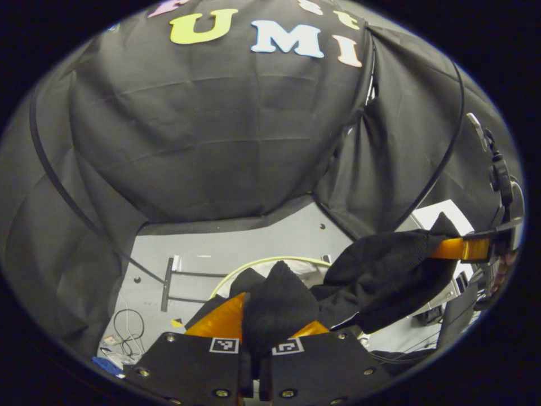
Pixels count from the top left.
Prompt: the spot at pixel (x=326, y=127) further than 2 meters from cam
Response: No

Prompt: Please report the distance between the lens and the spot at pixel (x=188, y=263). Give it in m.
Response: Depth: 0.820 meters.

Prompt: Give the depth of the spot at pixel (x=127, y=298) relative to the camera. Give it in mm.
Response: Somewhere near 586 millimeters.

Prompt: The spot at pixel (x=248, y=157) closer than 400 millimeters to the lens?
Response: No

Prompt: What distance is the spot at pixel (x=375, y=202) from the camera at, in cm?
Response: Maybe 96.8 centimeters.

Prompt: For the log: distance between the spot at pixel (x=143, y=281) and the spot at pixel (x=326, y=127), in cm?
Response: Roughly 138.8 centimeters.

